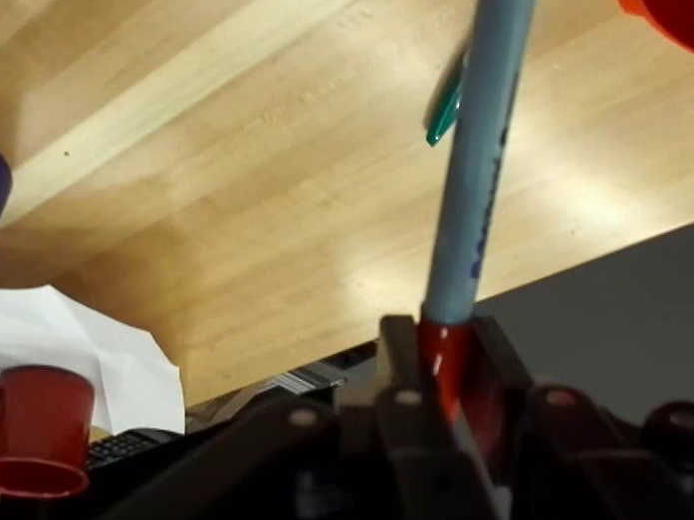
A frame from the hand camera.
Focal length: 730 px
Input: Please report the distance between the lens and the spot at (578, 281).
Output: 197.3 cm.
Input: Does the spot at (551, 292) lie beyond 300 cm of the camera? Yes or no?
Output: No.
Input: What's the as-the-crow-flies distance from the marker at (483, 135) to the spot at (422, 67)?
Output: 22.3 cm.
